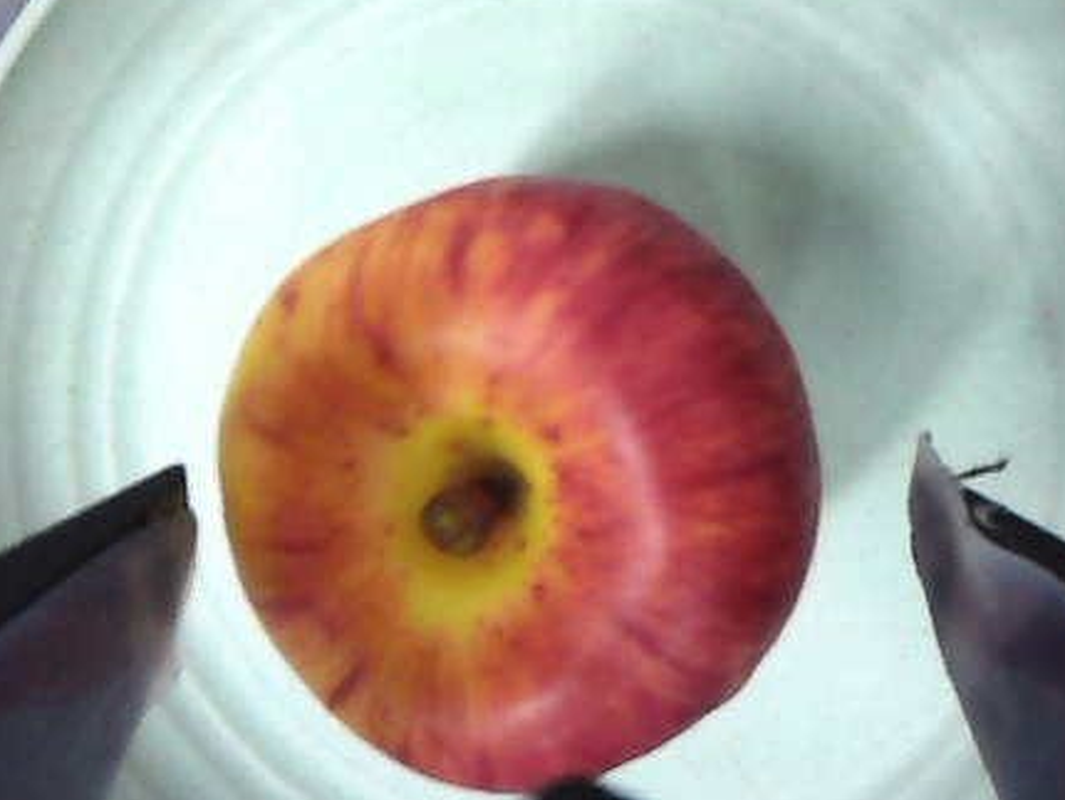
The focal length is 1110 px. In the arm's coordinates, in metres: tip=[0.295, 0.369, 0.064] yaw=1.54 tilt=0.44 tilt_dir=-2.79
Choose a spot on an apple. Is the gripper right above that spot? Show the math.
Apple: pixel (518, 484)
Spot straight below the gripper: (561, 497)
Error right in the image ~ -0.003 m
Error up in the image ~ 0.002 m
Image right, in the arm's axes = (cos(yaw), sin(yaw)) = (cos(1.54), sin(1.54)) = (0.031, 1.000)
Image up, in the arm's axes = (-sin(yaw), cos(yaw)) = (-1.000, 0.031)
Move = error right * image right + error up * image up = -0.003 * (0.031, 1.000) + 0.002 * (-1.000, 0.031) = (-0.002, -0.003) m
Goal = tip + move = (0.295, 0.369) + (-0.002, -0.003) = (0.293, 0.366) m
Length of the move = sqrt((-0.002)**2 + (-0.003)**2) = 0.004 m
Lined up (within 0.02 m)? 0.004 < 0.02, so yes
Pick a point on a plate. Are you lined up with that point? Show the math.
Plate: pixel (937, 85)
Spot straight below the gripper: (561, 497)
Error right in the image ~ 0.050 m
Error up in the image ~ 0.059 m
Image right, in the arm's axes = (cos(yaw), sin(yaw)) = (cos(1.54), sin(1.54)) = (0.031, 1.000)
Image up, in the arm's axes = (-sin(yaw), cos(yaw)) = (-1.000, 0.031)
Move = error right * image right + error up * image up = 0.050 * (0.031, 1.000) + 0.059 * (-1.000, 0.031) = (-0.057, 0.052) m
Goal = tip + move = (0.295, 0.369) + (-0.057, 0.052) = (0.238, 0.421) m
Length of the move = sqrt((-0.057)**2 + 0.052**2) = 0.077 m
Lined up (within 0.02 m)? 0.077 >= 0.02, so no
